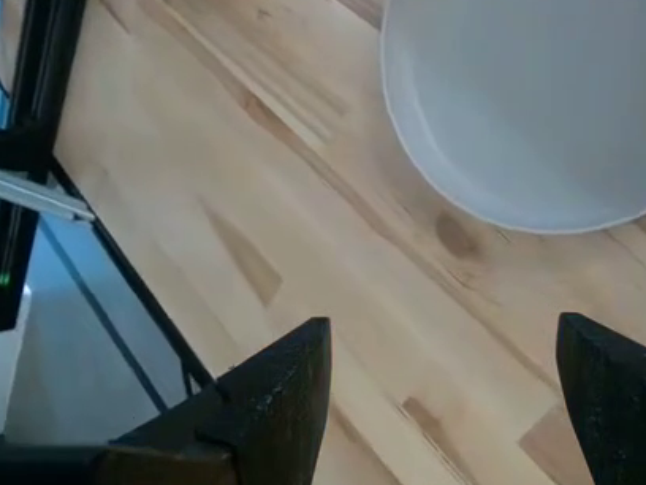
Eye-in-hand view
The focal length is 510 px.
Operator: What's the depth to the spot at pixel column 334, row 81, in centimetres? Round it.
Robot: Estimated at 33 cm.
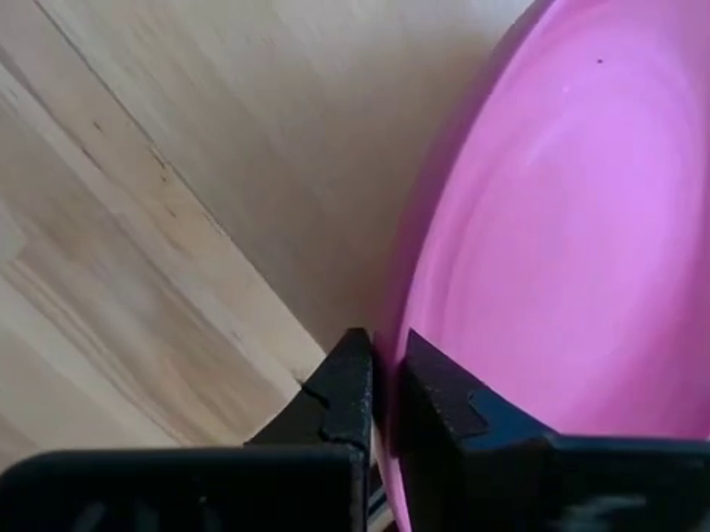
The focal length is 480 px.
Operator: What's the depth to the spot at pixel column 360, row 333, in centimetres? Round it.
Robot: Estimated at 10 cm.
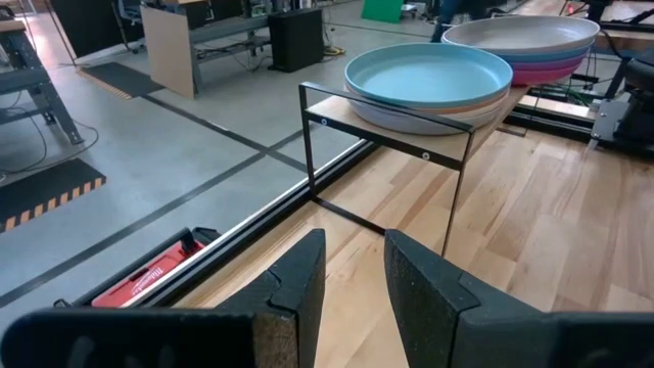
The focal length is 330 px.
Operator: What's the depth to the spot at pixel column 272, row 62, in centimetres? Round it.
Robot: Estimated at 401 cm.
